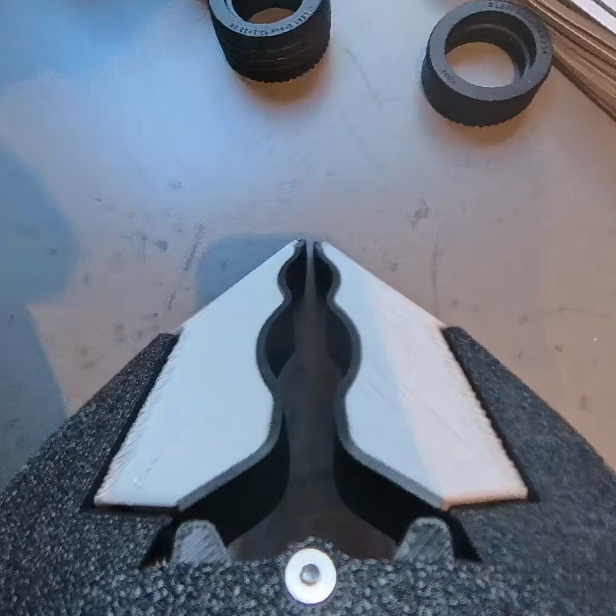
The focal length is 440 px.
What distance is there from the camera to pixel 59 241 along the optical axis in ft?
0.54

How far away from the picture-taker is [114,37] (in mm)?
179

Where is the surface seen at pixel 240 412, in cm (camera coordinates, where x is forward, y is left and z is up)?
(7.8, 1.2, -1.8)

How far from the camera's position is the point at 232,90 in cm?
17.0

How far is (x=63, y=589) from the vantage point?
0.06m

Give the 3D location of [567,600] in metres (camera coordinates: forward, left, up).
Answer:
(0.054, -0.031, -0.035)

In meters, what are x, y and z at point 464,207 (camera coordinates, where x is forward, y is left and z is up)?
(0.153, -0.055, 0.036)

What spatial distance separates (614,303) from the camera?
0.14 m

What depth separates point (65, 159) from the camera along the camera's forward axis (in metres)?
0.17

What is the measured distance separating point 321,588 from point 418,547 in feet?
0.05

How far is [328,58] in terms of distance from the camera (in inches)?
6.65

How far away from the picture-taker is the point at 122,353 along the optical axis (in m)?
0.15

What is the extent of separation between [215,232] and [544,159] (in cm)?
12.0

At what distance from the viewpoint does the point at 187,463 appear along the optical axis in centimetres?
7.0

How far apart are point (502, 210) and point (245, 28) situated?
0.355 feet
